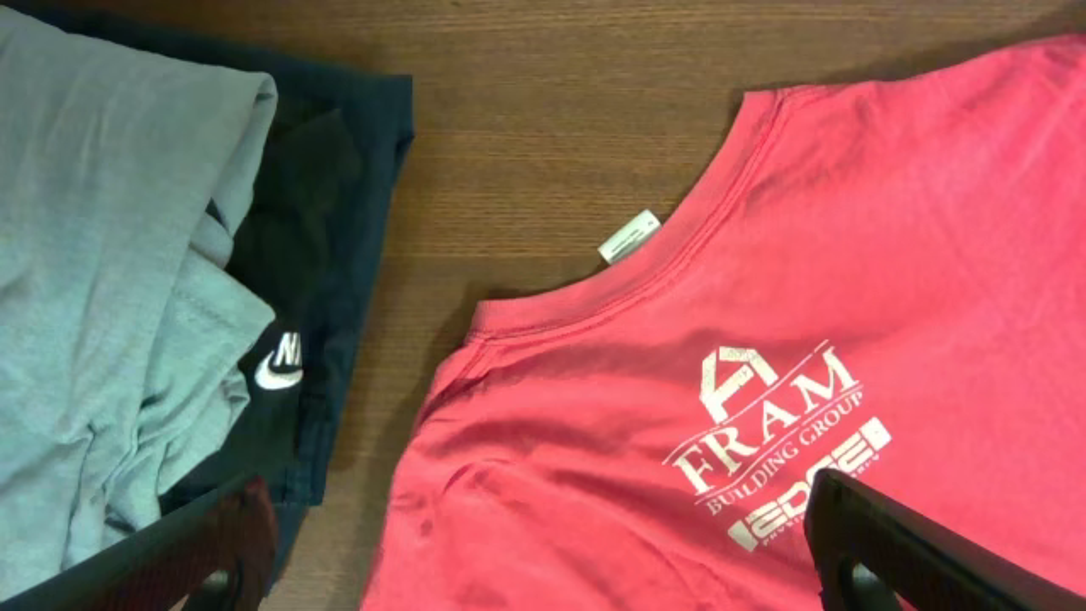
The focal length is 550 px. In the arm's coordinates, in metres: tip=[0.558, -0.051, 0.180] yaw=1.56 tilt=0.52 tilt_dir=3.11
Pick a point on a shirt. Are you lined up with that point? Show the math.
Shirt: pixel (835, 328)
Where the gripper would land: (537, 395)
Gap right in the picture ≈ 0.152 m
Gap up in the picture ≈ 0.035 m
Picture right, in the arm's axes = (cos(yaw), sin(yaw)) = (cos(1.56), sin(1.56)) = (0.011, 1.000)
Picture up, in the arm's axes = (-sin(yaw), cos(yaw)) = (-1.000, 0.011)
Move = gap right × picture right + gap up × picture up = 0.152 × (0.011, 1.000) + 0.035 × (-1.000, 0.011) = (-0.033, 0.152) m
Goal = tip + move = (0.558, -0.051) + (-0.033, 0.152) = (0.525, 0.101) m
Length of the move = √((-0.033)² + 0.152²) = 0.156 m
Lined up (within 0.02 m)? 0.156 ≥ 0.02, so no
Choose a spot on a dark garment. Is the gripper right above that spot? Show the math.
Dark garment: pixel (318, 211)
Where the gripper would land: (537, 395)
Gap right in the picture ≈ -0.094 m
Gap up in the picture ≈ 0.082 m
Picture right, in the arm's axes = (cos(yaw), sin(yaw)) = (cos(1.56), sin(1.56)) = (0.011, 1.000)
Picture up, in the arm's axes = (-sin(yaw), cos(yaw)) = (-1.000, 0.011)
Move = gap right × picture right + gap up × picture up = -0.094 × (0.011, 1.000) + 0.082 × (-1.000, 0.011) = (-0.083, -0.093) m
Goal = tip + move = (0.558, -0.051) + (-0.083, -0.093) = (0.475, -0.144) m
Length of the move = √((-0.083)² + (-0.093)²) = 0.125 m
Lined up (within 0.02 m)? 0.125 ≥ 0.02, so no
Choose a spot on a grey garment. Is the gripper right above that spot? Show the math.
Grey garment: pixel (133, 128)
Where the gripper would land: (537, 395)
Gap right in the picture ≈ -0.146 m
Gap up in the picture ≈ 0.103 m
Picture right, in the arm's axes = (cos(yaw), sin(yaw)) = (cos(1.56), sin(1.56)) = (0.011, 1.000)
Picture up, in the arm's axes = (-sin(yaw), cos(yaw)) = (-1.000, 0.011)
Move = gap right × picture right + gap up × picture up = -0.146 × (0.011, 1.000) + 0.103 × (-1.000, 0.011) = (-0.105, -0.145) m
Goal = tip + move = (0.558, -0.051) + (-0.105, -0.145) = (0.453, -0.196) m
Length of the move = √((-0.105)² + (-0.145)²) = 0.179 m
Lined up (within 0.02 m)? 0.179 ≥ 0.02, so no
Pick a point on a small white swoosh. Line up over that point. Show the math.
Small white swoosh: pixel (274, 381)
Where the gripper would land: (537, 395)
Gap right in the picture ≈ -0.113 m
Gap up in the picture ≈ 0.010 m
Picture right, in the arm's axes = (cos(yaw), sin(yaw)) = (cos(1.56), sin(1.56)) = (0.011, 1.000)
Picture up, in the arm's axes = (-sin(yaw), cos(yaw)) = (-1.000, 0.011)
Move = gap right × picture right + gap up × picture up = -0.113 × (0.011, 1.000) + 0.010 × (-1.000, 0.011) = (-0.011, -0.113) m
Goal = tip + move = (0.558, -0.051) + (-0.011, -0.113) = (0.547, -0.164) m
Length of the move = √((-0.011)² + (-0.113)²) = 0.114 m
Lined up before moving (within 0.02 m)? 0.114 ≥ 0.02, so no
